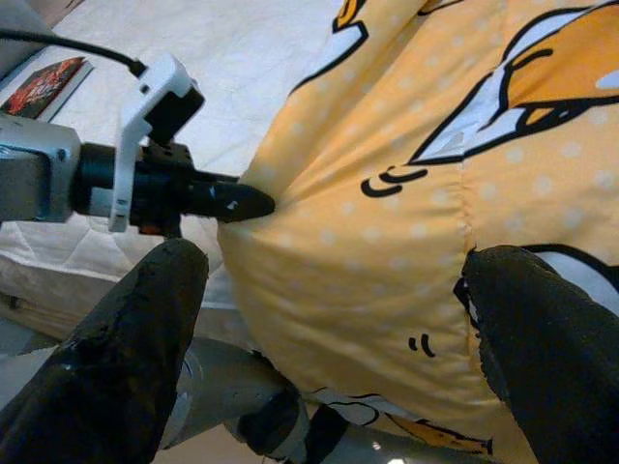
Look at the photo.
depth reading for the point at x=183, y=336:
80 mm
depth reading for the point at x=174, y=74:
213 mm
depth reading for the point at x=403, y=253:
267 mm
